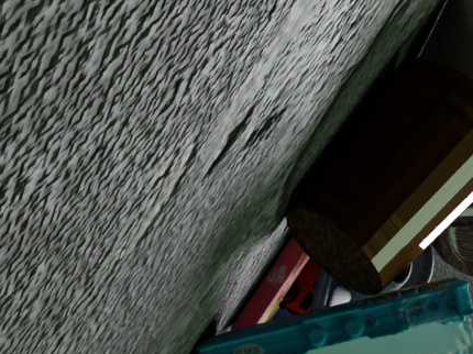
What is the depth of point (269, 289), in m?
0.95
